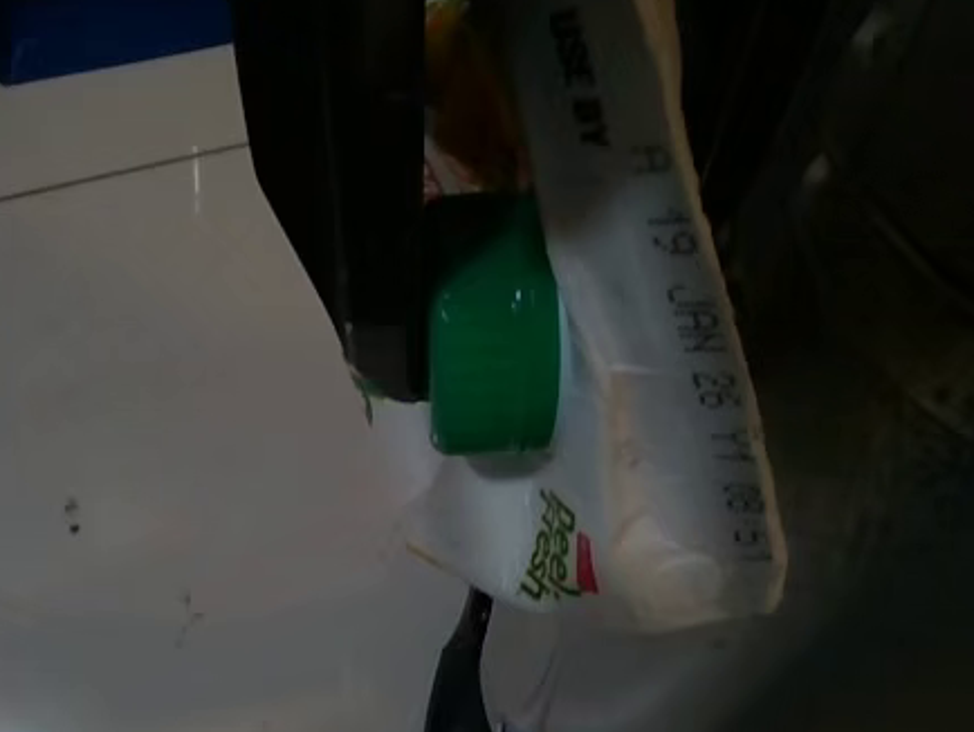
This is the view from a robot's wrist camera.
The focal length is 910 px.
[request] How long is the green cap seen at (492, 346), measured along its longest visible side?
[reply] 0.021 m
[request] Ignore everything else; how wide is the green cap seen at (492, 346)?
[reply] 0.012 m
